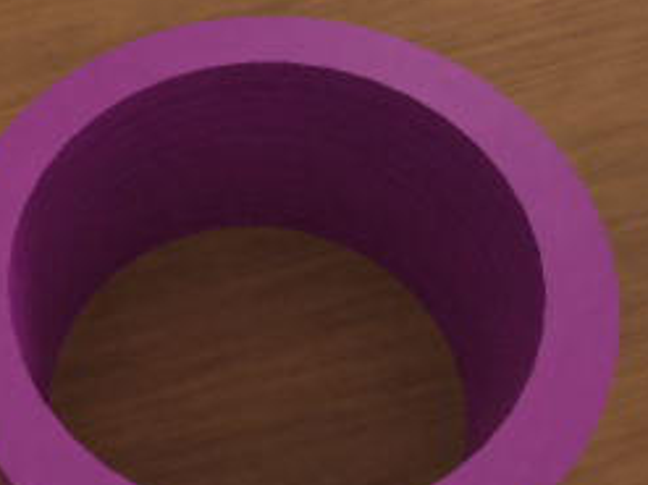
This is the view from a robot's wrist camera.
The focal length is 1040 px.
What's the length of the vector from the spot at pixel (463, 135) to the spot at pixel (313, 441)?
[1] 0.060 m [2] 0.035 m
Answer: 1
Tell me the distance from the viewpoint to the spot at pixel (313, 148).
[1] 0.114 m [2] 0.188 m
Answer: 2
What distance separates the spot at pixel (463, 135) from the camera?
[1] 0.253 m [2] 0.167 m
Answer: 2
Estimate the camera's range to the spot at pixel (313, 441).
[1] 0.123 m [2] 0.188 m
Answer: 2
